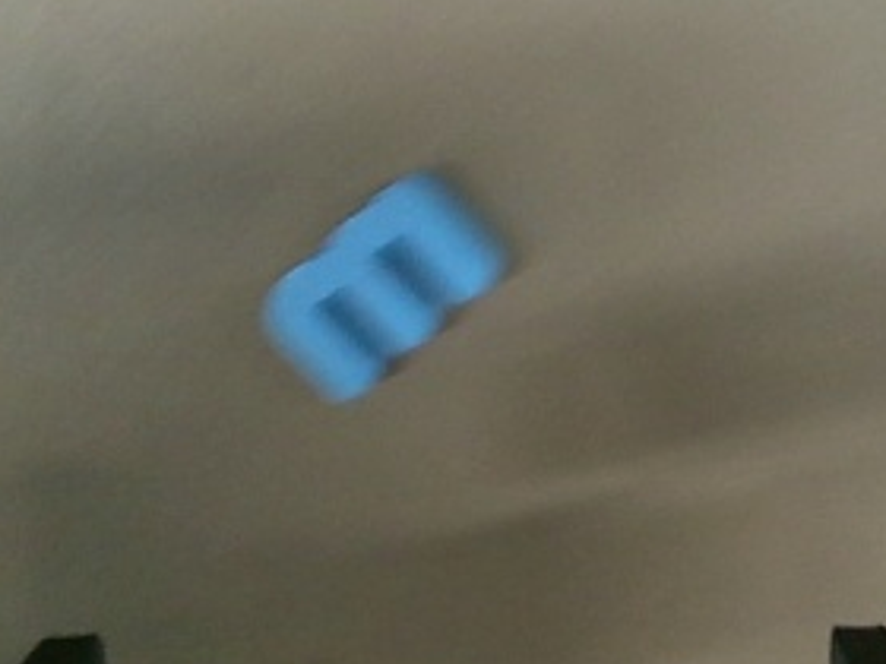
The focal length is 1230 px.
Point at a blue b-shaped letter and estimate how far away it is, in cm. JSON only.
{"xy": [416, 257], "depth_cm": 21.0}
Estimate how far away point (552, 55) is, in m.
0.206
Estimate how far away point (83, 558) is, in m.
0.230
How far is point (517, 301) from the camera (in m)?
0.215
